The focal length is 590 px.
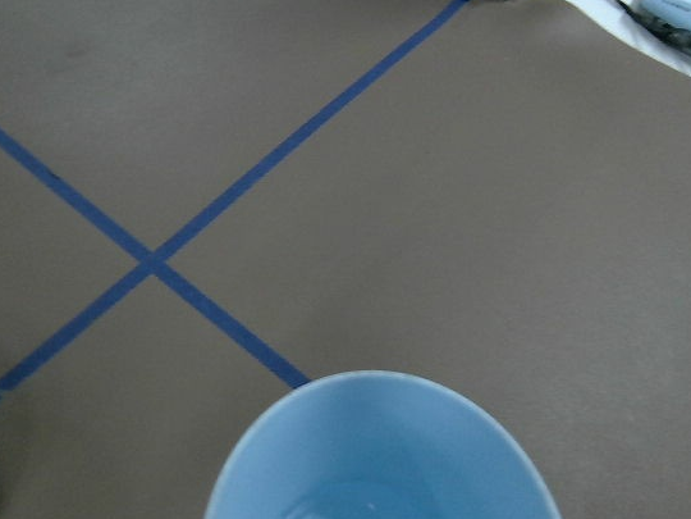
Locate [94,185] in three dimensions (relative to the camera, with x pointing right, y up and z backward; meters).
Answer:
(-0.158, 0.047, -0.365)

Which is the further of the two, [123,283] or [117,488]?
[123,283]

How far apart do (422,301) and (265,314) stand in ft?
0.299

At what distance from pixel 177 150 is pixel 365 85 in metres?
0.147

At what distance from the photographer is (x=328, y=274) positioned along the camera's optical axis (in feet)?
1.138

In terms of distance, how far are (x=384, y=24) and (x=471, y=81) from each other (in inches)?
3.44

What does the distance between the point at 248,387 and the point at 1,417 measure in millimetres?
122

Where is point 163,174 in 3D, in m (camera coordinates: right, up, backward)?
(-0.117, 0.054, -0.375)

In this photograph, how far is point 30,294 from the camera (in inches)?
12.64

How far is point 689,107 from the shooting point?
0.458m

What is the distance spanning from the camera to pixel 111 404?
11.53 inches

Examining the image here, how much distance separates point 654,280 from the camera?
1.207 ft

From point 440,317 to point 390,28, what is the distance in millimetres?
257

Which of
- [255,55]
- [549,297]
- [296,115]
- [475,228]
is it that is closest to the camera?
[549,297]

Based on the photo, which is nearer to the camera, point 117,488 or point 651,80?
point 117,488

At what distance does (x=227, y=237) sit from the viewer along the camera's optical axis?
0.355 metres

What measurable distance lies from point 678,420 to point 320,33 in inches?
14.14

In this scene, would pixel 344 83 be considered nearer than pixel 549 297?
No

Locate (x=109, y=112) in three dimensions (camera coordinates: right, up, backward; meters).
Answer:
(-0.162, 0.101, -0.400)

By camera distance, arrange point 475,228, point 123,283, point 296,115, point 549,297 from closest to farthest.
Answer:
point 123,283
point 549,297
point 475,228
point 296,115

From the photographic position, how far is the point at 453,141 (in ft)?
1.364

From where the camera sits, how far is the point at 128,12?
0.461 metres

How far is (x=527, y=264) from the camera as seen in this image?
365 millimetres
